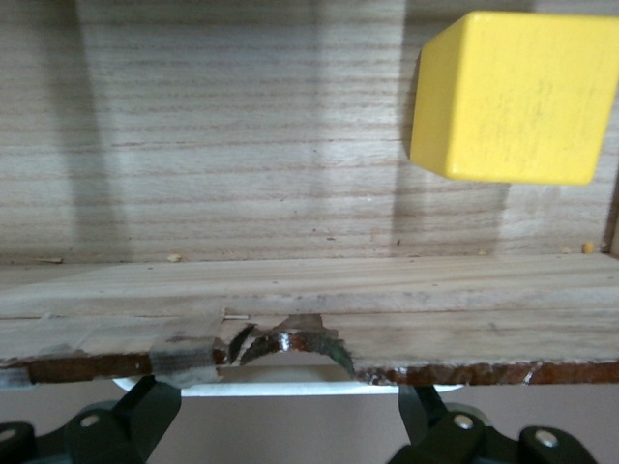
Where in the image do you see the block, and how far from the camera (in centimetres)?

(512, 96), 12.9 cm

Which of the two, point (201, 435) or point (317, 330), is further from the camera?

That's point (201, 435).

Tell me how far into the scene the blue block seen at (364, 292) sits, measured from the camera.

There isn't a blue block in this view.

